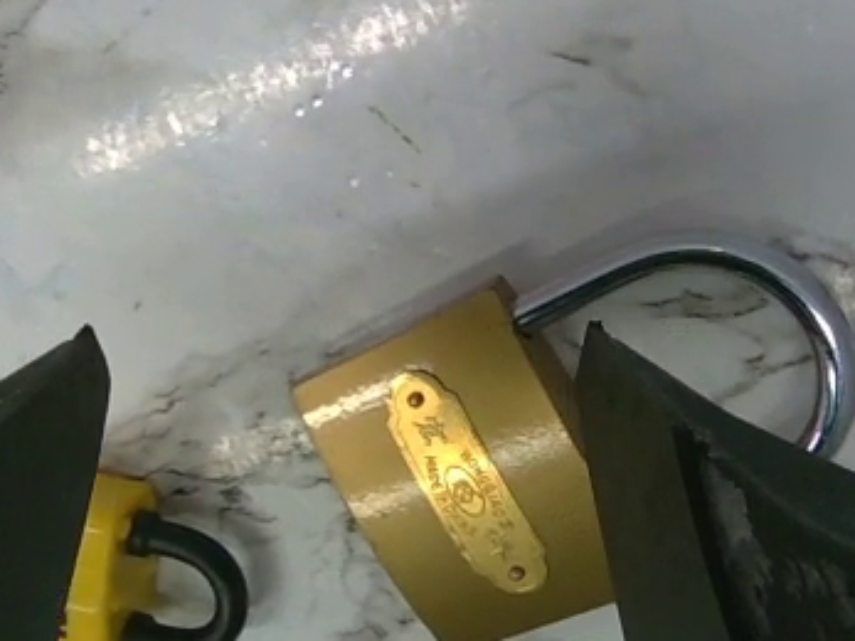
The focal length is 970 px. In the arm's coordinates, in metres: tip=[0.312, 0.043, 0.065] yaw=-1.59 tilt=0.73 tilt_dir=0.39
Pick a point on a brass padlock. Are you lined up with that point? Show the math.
Brass padlock: at (447, 427)
Spot straight below the gripper: (434, 281)
Offset right in the image ≈ 0.007 m
Offset up in the image ≈ -0.024 m
Image right, in the arm's axes = (cos(yaw), sin(yaw)) = (cos(-1.59), sin(-1.59)) = (-0.019, -1.000)
Image up, in the arm's axes = (-sin(yaw), cos(yaw)) = (1.000, -0.019)
Move = offset right × image right + offset up × image up = 0.007 × (-0.019, -1.000) + (-0.024) × (1.000, -0.019) = (-0.024, -0.007) m
Target = tip + move = (0.312, 0.043) + (-0.024, -0.007) = (0.288, 0.036) m
Length of the move = √((-0.024)² + (-0.007)²) = 0.025 m
Lined up (within 0.02 m)? 0.025 ≥ 0.02, so no
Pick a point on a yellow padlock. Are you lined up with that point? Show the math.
Yellow padlock: at (112, 627)
Spot straight below the gripper: (434, 281)
Offset right in the image ≈ -0.069 m
Offset up in the image ≈ -0.080 m
Image right, in the arm's axes = (cos(yaw), sin(yaw)) = (cos(-1.59), sin(-1.59)) = (-0.019, -1.000)
Image up, in the arm's axes = (-sin(yaw), cos(yaw)) = (1.000, -0.019)
Move = offset right × image right + offset up × image up = -0.069 × (-0.019, -1.000) + (-0.080) × (1.000, -0.019) = (-0.079, 0.071) m
Target = tip + move = (0.312, 0.043) + (-0.079, 0.071) = (0.233, 0.114) m
Length of the move = √((-0.079)² + 0.071²) = 0.106 m
Lined up (within 0.02 m)? 0.106 ≥ 0.02, so no
